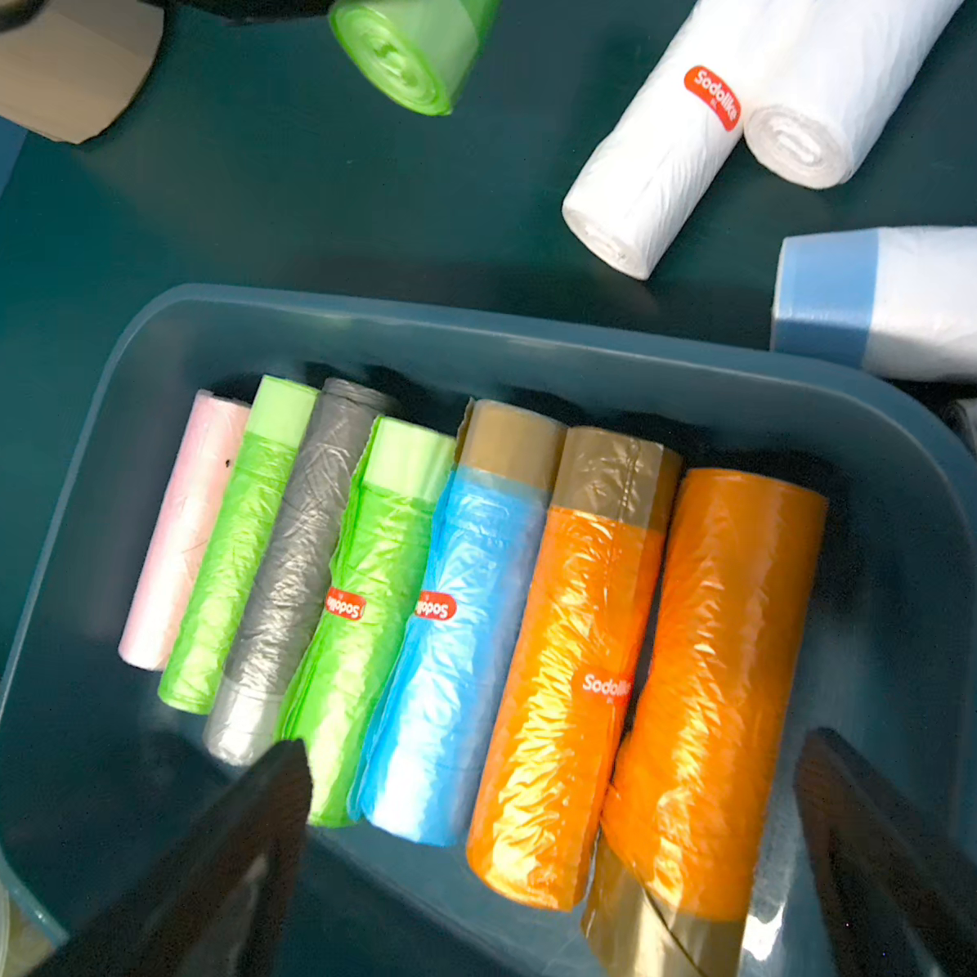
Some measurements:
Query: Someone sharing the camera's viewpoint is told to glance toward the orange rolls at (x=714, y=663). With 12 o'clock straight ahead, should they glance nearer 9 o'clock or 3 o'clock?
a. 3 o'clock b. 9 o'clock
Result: a
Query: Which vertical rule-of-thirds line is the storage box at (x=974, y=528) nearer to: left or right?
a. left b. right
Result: b
